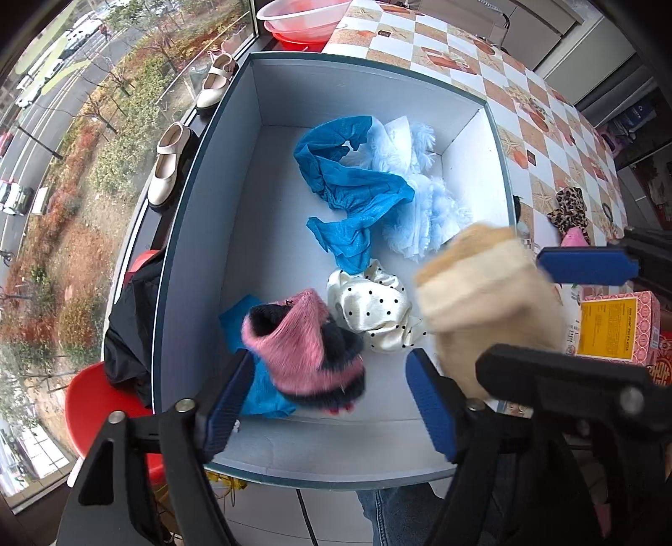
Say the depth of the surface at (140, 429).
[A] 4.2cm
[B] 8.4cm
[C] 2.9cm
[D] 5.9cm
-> D
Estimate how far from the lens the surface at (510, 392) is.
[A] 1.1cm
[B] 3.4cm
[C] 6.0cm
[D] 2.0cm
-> C
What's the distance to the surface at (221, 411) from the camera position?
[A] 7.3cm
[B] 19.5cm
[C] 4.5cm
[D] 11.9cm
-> A
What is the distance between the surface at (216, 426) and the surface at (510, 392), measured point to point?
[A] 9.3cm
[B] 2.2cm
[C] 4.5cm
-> A
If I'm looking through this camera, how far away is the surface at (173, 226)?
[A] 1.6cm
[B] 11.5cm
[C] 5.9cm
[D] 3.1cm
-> B
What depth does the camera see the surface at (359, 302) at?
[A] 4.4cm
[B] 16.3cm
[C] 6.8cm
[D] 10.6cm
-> B
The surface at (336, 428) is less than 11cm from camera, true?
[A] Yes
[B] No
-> B
